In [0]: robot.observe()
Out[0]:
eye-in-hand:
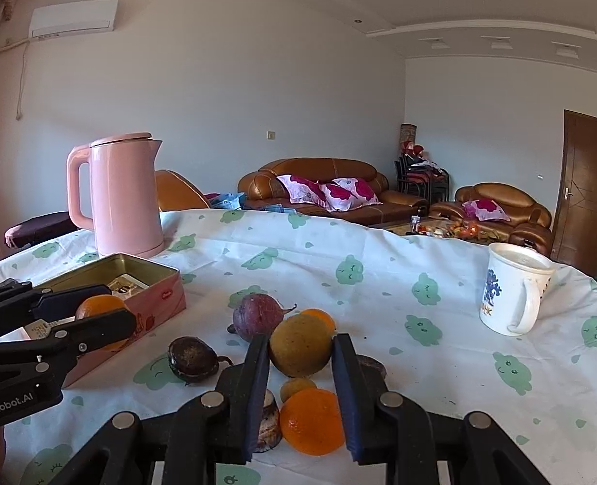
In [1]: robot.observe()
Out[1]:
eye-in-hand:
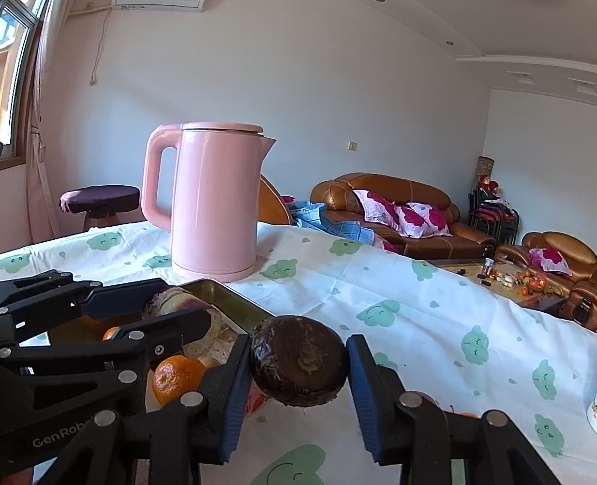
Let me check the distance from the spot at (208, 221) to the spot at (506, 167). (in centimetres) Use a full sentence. The spot at (208, 221) and the spot at (506, 167) sit about 465 cm from each other.
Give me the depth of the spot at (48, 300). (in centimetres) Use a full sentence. By my estimate, the spot at (48, 300) is 11 cm from the camera.
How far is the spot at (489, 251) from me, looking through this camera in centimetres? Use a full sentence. By my estimate, the spot at (489, 251) is 296 cm from the camera.
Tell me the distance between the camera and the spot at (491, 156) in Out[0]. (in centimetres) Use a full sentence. The spot at (491, 156) in Out[0] sits 339 cm from the camera.
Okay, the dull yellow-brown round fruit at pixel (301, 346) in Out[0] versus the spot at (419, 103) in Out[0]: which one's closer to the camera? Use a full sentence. In the depth comparison of the dull yellow-brown round fruit at pixel (301, 346) in Out[0] and the spot at (419, 103) in Out[0], the closer one is the dull yellow-brown round fruit at pixel (301, 346) in Out[0].
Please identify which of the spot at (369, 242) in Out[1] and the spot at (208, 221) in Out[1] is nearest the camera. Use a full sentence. Out of the spot at (369, 242) in Out[1] and the spot at (208, 221) in Out[1], closest to the camera is the spot at (208, 221) in Out[1].
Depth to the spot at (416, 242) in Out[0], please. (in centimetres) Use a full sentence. By my estimate, the spot at (416, 242) in Out[0] is 46 cm from the camera.
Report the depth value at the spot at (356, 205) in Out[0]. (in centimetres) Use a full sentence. Along the camera's viewing axis, the spot at (356, 205) in Out[0] is 292 cm out.
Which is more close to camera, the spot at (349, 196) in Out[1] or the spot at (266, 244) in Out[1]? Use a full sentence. Comparing the spot at (349, 196) in Out[1] with the spot at (266, 244) in Out[1], the nearer to the camera is the spot at (266, 244) in Out[1].
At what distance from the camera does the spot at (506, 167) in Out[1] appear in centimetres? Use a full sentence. Looking through the camera, the spot at (506, 167) in Out[1] is about 355 cm away.
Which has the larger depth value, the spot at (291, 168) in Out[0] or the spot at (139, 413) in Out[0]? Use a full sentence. Comparing the spot at (291, 168) in Out[0] with the spot at (139, 413) in Out[0], the object at greater depth is the spot at (291, 168) in Out[0].
